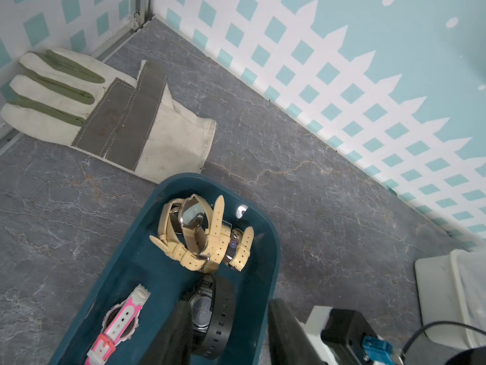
Question: Should the hand be moved left or right to match up with the glove seen at x=81, y=107?
Answer: left

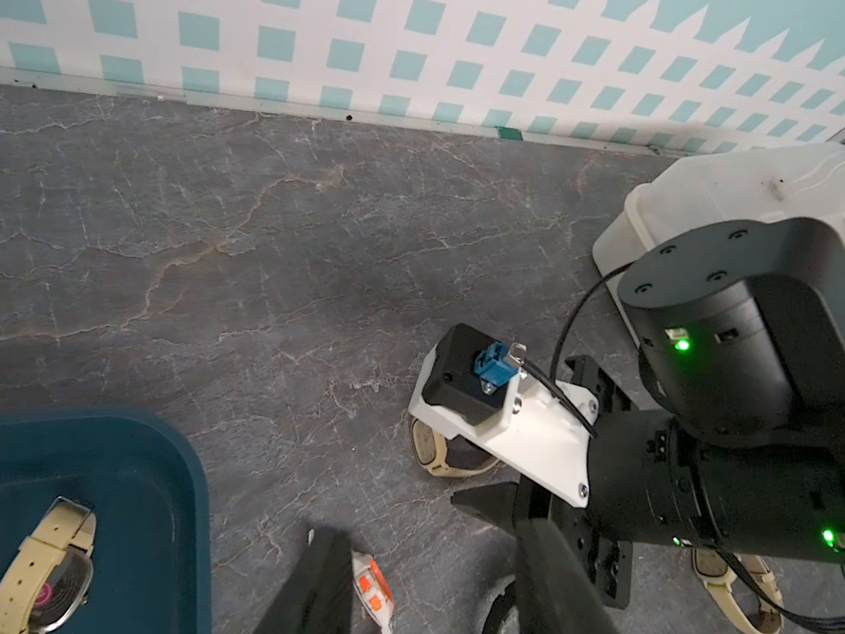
Question: Should the hand be moved left or right to match up with the tan watch seen at x=42, y=588?
Answer: left

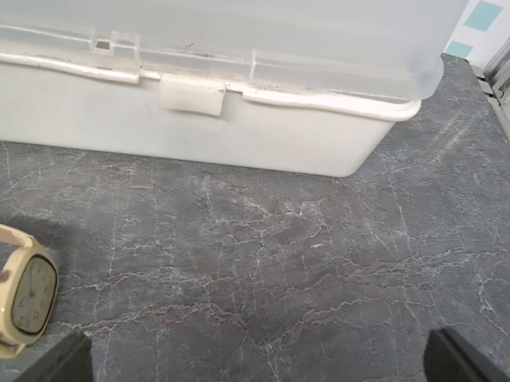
Question: Should the hand be moved left or right to match up with the watch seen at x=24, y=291?
Answer: left

